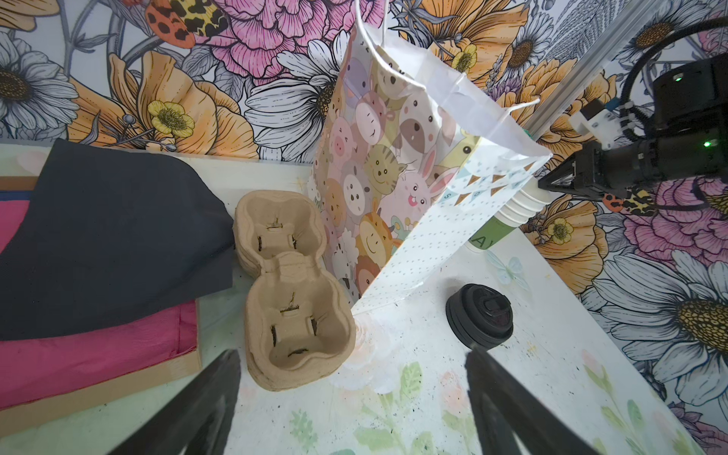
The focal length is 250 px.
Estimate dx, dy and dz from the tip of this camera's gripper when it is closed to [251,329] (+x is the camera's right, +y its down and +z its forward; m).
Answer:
(-0.092, 0.042, 0.136)

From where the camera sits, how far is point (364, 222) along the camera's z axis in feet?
0.942

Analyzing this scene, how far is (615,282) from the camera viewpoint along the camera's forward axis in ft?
1.939

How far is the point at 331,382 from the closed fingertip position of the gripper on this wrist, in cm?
23.7

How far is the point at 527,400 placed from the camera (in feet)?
0.229

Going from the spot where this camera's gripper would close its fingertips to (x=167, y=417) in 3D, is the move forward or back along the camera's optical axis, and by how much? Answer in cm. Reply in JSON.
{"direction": "back", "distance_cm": 3.1}

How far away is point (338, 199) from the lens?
1.093 ft

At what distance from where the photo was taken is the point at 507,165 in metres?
0.199

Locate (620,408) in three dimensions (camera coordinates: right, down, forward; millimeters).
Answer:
(445, 296, 428)

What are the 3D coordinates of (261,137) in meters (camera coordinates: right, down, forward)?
(-0.177, -0.143, 0.483)

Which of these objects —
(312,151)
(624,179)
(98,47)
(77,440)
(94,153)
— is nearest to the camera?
(77,440)

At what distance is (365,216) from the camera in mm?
284

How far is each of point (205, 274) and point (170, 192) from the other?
113 mm

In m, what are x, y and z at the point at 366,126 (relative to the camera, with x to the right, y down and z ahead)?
(0.012, -0.090, 0.267)

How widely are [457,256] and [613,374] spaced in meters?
0.337

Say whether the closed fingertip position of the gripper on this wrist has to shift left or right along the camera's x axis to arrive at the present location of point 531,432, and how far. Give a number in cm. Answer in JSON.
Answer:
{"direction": "right", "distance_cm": 4.6}

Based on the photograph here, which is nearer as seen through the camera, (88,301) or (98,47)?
(88,301)

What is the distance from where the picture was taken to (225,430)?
0.272 feet

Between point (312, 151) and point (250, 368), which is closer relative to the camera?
point (250, 368)

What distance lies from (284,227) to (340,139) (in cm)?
13.9

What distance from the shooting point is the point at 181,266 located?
27.2cm

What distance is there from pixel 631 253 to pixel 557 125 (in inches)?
13.15

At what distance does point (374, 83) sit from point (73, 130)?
1.478 ft

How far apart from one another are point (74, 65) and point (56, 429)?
38.3 cm

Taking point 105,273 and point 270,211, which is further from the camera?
point 270,211

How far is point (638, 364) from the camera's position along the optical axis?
0.563 metres

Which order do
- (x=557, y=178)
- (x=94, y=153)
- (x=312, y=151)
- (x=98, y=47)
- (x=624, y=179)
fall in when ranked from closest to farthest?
(x=94, y=153), (x=98, y=47), (x=624, y=179), (x=557, y=178), (x=312, y=151)
